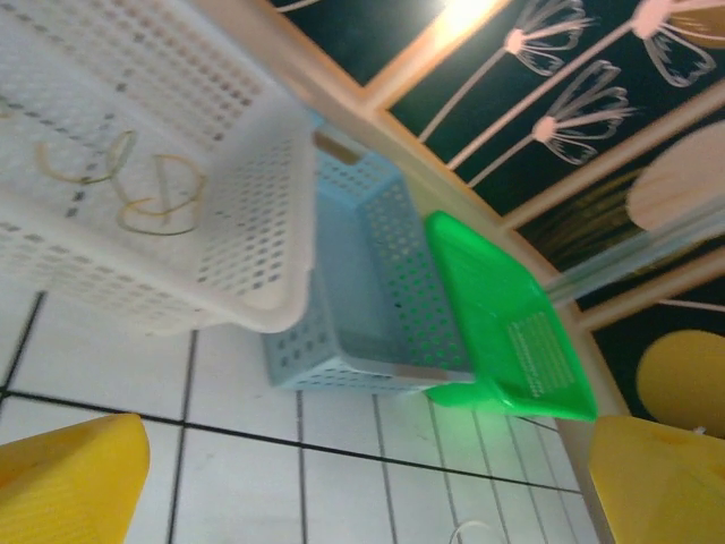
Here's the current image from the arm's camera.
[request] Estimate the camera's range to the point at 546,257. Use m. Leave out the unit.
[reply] 0.875
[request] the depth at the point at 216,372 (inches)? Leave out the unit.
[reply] 12.9
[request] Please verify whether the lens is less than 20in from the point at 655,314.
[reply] no
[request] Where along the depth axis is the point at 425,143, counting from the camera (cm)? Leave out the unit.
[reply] 62.7
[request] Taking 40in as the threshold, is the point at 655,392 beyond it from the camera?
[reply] no
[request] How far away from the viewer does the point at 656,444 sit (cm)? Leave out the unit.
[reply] 7.6
